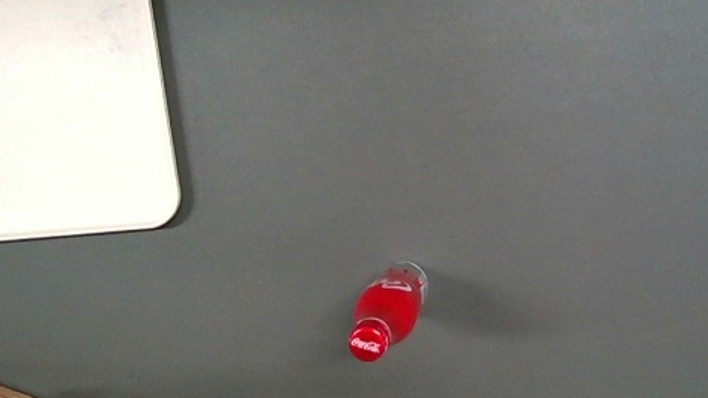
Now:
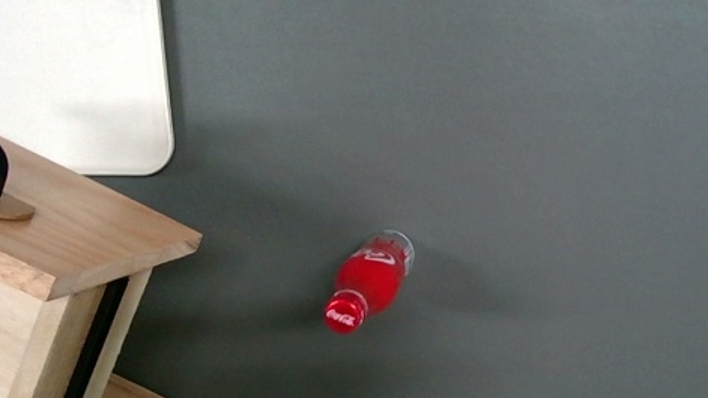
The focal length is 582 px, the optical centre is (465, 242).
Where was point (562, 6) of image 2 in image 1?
[552, 27]
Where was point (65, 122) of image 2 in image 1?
[71, 183]
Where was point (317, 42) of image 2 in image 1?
[317, 83]
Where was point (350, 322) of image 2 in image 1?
[376, 348]
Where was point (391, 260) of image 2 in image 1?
[408, 287]
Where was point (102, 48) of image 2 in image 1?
[106, 107]
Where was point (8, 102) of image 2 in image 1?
[14, 169]
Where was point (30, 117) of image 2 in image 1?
[37, 181]
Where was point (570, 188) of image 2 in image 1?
[577, 202]
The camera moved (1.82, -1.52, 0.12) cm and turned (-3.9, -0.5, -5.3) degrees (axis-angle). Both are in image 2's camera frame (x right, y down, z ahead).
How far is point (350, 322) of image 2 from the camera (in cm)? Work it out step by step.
In image 1: (376, 348)
Lens distortion: small
Without the rotation = (376, 348) rotated by (3.9, 0.5, 5.3) degrees = (375, 299)
Shift in x = 375 - 350 = 25 px
Pixels from centre = 375 - 465 = -90 px
Depth = (focal length × move right - pixels from centre × move ahead) / shift = (582 × 1.82 - (-90) × 0.12) / 25 = (1059.24 - (-10.8)) / 25 = 1070.04 / 25 = 42.8 cm
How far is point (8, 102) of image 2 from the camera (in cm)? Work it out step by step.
In image 1: (14, 169)
Lens distortion: small
Without the rotation = (14, 169) rotated by (3.9, 0.5, 5.3) degrees = (27, 87)
Shift in x = 27 - 8 = 19 px
Pixels from centre = 27 - 465 = -438 px
Depth = (focal length × move right - pixels from centre × move ahead) / shift = (582 × 1.82 - (-438) × 0.12) / 19 = (1059.24 - (-52.56)) / 19 = 1111.8 / 19 = 58.5 cm
